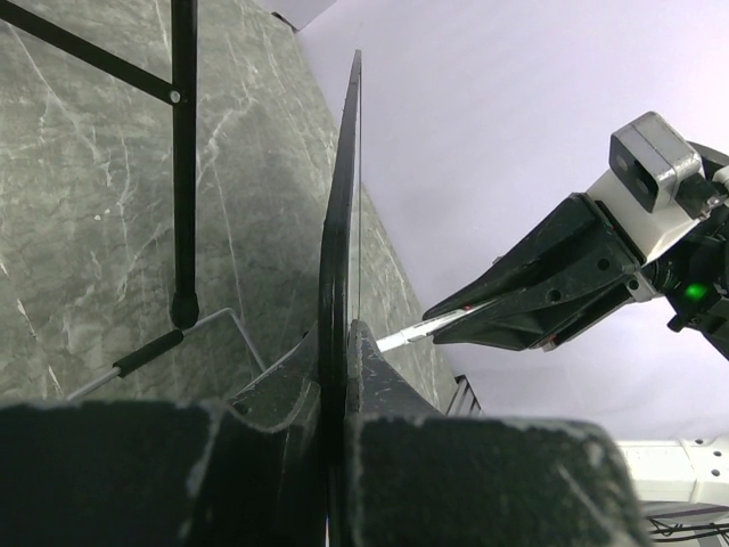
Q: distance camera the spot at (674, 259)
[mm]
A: Roughly 322mm from the viewpoint.
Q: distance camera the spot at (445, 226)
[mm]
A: Roughly 780mm from the viewpoint.
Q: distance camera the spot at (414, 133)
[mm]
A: Roughly 772mm from the viewpoint.
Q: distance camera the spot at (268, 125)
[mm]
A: Roughly 566mm from the viewpoint.
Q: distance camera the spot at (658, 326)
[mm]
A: Roughly 690mm from the viewpoint.
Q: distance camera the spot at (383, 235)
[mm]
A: Roughly 765mm from the viewpoint.
